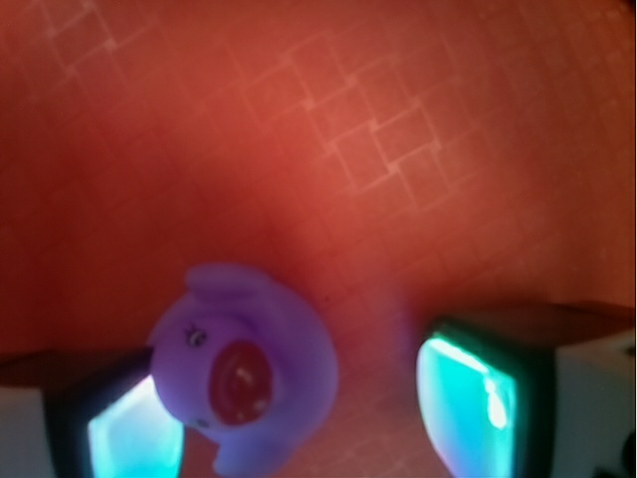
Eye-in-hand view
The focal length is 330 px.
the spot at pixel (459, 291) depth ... 8.2cm
